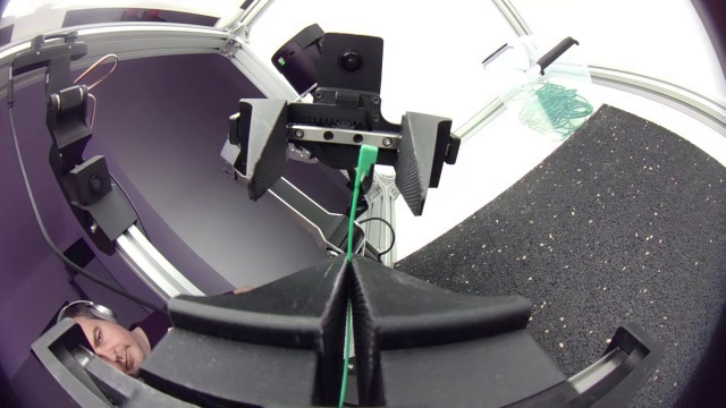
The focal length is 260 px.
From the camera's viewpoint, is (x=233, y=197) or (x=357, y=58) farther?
(x=233, y=197)

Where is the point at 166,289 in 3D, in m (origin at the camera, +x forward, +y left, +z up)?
(0.194, 0.185, -0.098)

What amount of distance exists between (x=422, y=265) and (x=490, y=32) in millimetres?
714

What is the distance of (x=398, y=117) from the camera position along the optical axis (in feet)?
2.549

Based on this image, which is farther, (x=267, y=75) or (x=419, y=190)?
(x=267, y=75)

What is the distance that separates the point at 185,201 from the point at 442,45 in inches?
63.04

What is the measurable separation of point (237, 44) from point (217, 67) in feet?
7.815

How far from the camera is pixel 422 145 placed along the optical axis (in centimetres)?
14.0

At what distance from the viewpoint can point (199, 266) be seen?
1281mm

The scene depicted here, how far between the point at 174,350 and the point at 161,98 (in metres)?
2.327

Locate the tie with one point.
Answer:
(366,160)

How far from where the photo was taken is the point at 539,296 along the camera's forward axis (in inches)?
9.36

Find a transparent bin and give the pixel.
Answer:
(556, 98)

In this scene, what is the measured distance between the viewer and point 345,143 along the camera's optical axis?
0.569 feet

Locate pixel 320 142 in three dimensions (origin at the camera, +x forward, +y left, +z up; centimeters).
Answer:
(18.0, 2.3, 3.5)

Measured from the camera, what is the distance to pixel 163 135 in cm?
146.5

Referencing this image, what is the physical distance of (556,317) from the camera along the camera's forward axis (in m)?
0.197

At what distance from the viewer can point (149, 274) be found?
0.625 feet

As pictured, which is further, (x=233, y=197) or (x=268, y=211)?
(x=268, y=211)
